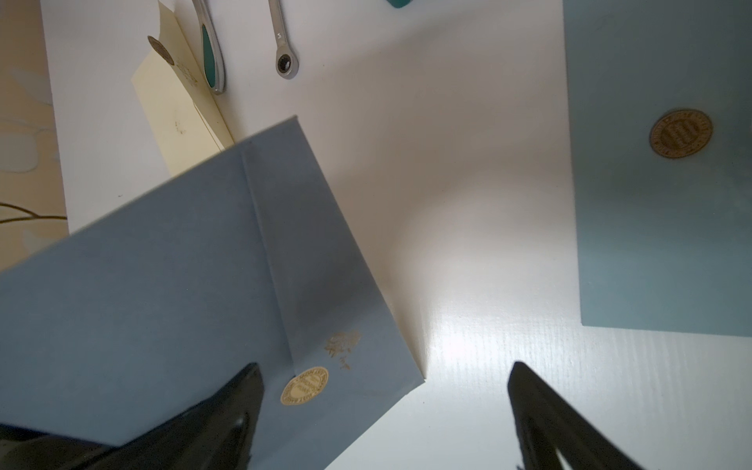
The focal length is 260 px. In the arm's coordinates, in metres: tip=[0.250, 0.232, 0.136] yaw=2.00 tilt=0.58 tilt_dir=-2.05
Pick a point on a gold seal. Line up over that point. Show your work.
Gold seal: pixel (306, 385)
Going straight down, the gripper lands at: (443, 293)
Offset right in the picture ≈ -0.053 m
Offset up in the picture ≈ -0.026 m
Picture right, in the arm's axes = (cos(yaw), sin(yaw)) = (cos(2.00), sin(2.00)) = (-0.416, 0.909)
Picture up, in the arm's axes = (-sin(yaw), cos(yaw)) = (-0.909, -0.416)
Move = offset right · picture right + offset up · picture up = -0.053 · (-0.416, 0.909) + (-0.026) · (-0.909, -0.416) = (0.046, -0.037) m
Target = tip + move = (0.250, 0.232) + (0.046, -0.037) = (0.296, 0.195) m
Length of the move = √(0.046² + (-0.037)²) = 0.059 m
Lined up to begin with (within 0.02 m)? 0.059 ≥ 0.02, so no
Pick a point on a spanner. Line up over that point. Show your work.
Spanner: pixel (286, 64)
Going straight down, the gripper lands at: (443, 293)
Offset right in the picture ≈ -0.159 m
Offset up in the picture ≈ 0.205 m
Picture right, in the arm's axes = (cos(yaw), sin(yaw)) = (cos(2.00), sin(2.00)) = (-0.416, 0.909)
Picture up, in the arm's axes = (-sin(yaw), cos(yaw)) = (-0.909, -0.416)
Move = offset right · picture right + offset up · picture up = -0.159 · (-0.416, 0.909) + 0.205 · (-0.909, -0.416) = (-0.120, -0.230) m
Target = tip + move = (0.250, 0.232) + (-0.120, -0.230) = (0.130, 0.002) m
Length of the move = √((-0.120)² + (-0.230)²) = 0.259 m
Lined up to begin with (within 0.02 m)? 0.259 ≥ 0.02, so no
